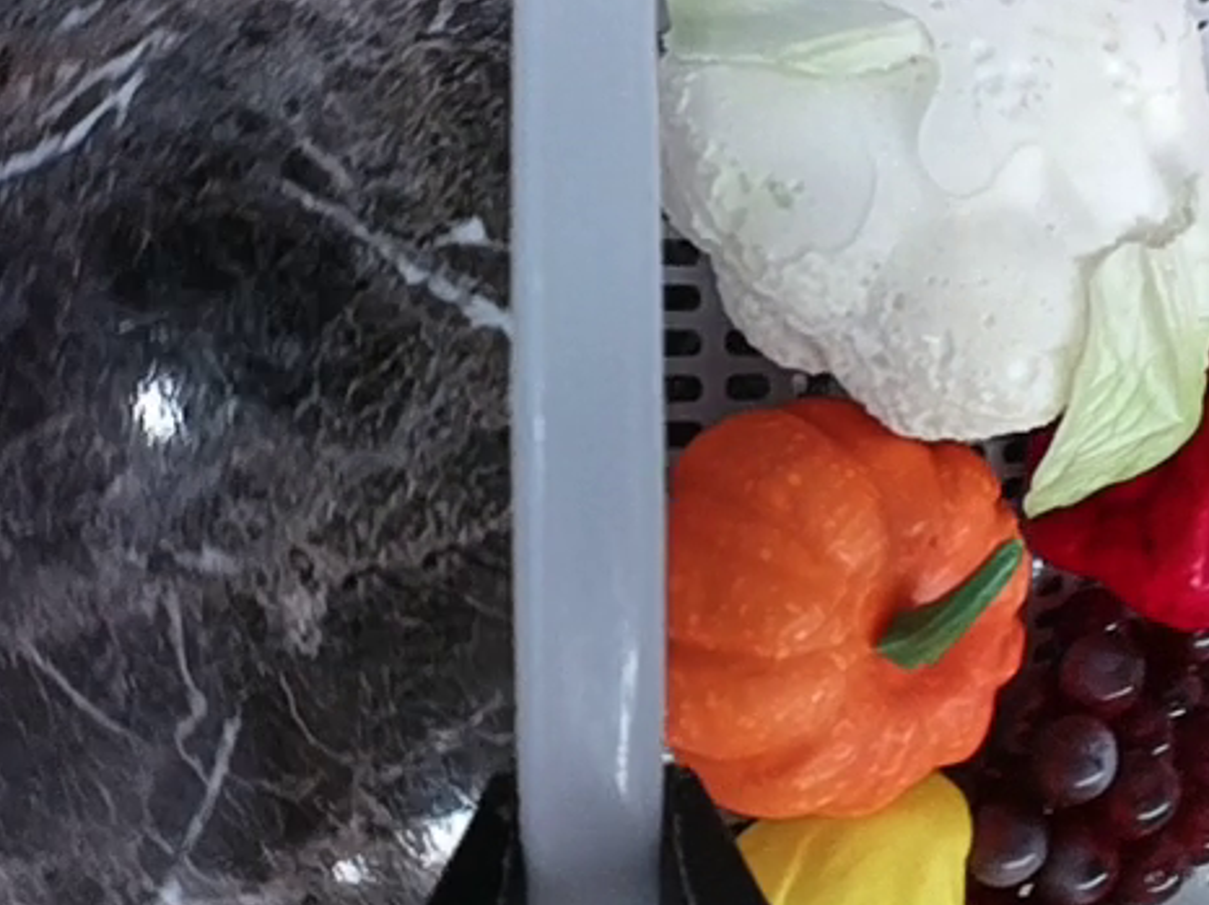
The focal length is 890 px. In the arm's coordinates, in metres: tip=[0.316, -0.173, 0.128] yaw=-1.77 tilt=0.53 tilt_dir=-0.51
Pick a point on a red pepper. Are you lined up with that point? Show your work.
Red pepper: pixel (1186, 540)
Where the gripper would land: (596, 806)
Gap right in the picture ~ 0.137 m
Gap up in the picture ~ 0.012 m
Picture right, in the arm's axes = (cos(yaw), sin(yaw)) = (cos(-1.77), sin(-1.77)) = (-0.198, -0.980)
Picture up, in the arm's axes = (-sin(yaw), cos(yaw)) = (0.980, -0.198)
Move = gap right * picture right + gap up * picture up = 0.137 * (-0.198, -0.980) + 0.012 * (0.980, -0.198) = (-0.015, -0.137) m
New position = tip + move = (0.316, -0.173) + (-0.015, -0.137) = (0.301, -0.310) m
Length of the move = sqrt((-0.015)**2 + (-0.137)**2) = 0.138 m
Lined up (within 0.02 m)? 0.138 >= 0.02, so no
